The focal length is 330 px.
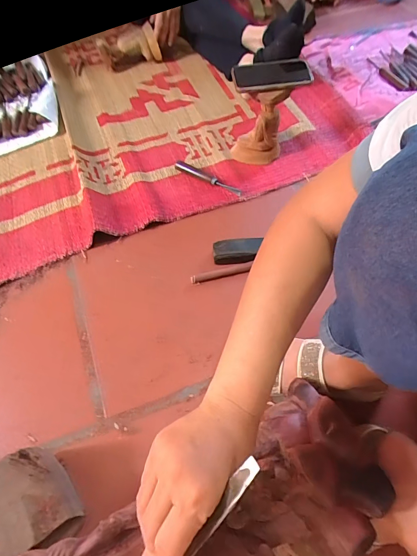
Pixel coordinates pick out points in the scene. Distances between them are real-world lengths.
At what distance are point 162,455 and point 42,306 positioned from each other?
45.4 cm

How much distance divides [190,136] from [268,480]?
29.27 inches

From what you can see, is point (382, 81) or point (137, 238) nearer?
point (137, 238)

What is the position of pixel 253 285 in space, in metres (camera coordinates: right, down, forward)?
(0.043, 0.007, 0.315)

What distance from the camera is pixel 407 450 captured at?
0.384m

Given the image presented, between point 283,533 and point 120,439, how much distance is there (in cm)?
26.3

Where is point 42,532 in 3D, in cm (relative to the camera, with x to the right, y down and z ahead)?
(-18.2, 28.0, 36.5)

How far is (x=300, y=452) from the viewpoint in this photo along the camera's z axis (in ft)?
1.121

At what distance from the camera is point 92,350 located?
561 mm

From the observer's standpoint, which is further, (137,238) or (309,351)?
(137,238)

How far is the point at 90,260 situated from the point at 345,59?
90.2cm

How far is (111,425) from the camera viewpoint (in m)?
0.501

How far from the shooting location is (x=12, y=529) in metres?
0.361

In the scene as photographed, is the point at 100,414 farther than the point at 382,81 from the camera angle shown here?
No

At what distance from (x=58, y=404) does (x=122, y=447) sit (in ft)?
0.404

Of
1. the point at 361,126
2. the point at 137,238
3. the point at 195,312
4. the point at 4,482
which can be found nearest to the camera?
the point at 4,482

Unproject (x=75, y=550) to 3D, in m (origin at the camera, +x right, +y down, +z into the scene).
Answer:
(-0.123, 0.254, 0.308)

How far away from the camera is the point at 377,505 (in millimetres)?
319

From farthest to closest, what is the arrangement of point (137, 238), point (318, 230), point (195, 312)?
point (137, 238), point (195, 312), point (318, 230)

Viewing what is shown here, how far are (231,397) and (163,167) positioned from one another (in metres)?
0.623

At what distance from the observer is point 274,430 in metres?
0.374

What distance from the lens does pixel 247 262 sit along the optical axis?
2.048 feet

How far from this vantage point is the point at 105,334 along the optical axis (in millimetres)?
576
